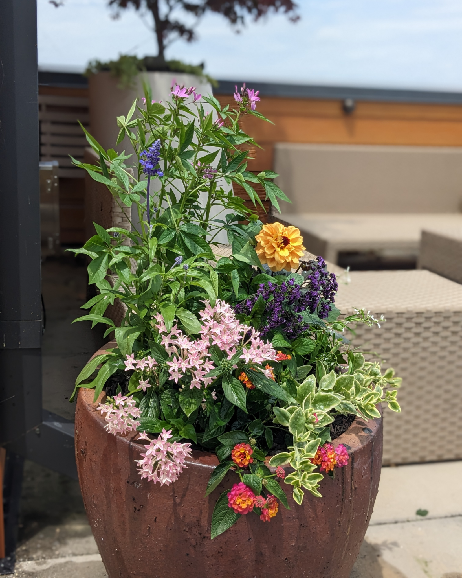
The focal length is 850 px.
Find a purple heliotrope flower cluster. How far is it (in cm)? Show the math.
Position in the image: (293, 300)
Edges: (238, 314), (336, 281)
Apparent size = √((336 - 238)² + (314 - 281)²) = 103 px
True size ≈ 14.5 cm
Depth = focal length × true size / apparent size = 850 × 14.5 / 103 = 119.7 cm
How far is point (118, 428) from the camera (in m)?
1.142
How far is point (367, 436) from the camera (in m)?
1.197
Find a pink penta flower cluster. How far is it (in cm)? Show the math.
Position in the image: (211, 335)
Edges: (167, 351), (270, 343)
Apparent size = √((270 - 167)² + (351 - 343)²) = 103 px
True size ≈ 13.5 cm
Depth = focal length × true size / apparent size = 850 × 13.5 / 103 = 111.4 cm
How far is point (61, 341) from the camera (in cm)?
152.5
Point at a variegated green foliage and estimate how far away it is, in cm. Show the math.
Position in the image: (324, 410)
Edges: (277, 465), (373, 363)
Apparent size = √((373 - 277)² + (465 - 363)²) = 140 px
True size ≈ 19.2 cm
Depth = focal length × true size / apparent size = 850 × 19.2 / 140 = 116.6 cm
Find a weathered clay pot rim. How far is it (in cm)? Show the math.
Position in the image: (210, 455)
Edges: (90, 411), (372, 435)
Apparent size = √((372 - 90)² + (435 - 411)²) = 283 px
True size ≈ 39.3 cm
Depth = focal length × true size / apparent size = 850 × 39.3 / 283 = 118.0 cm
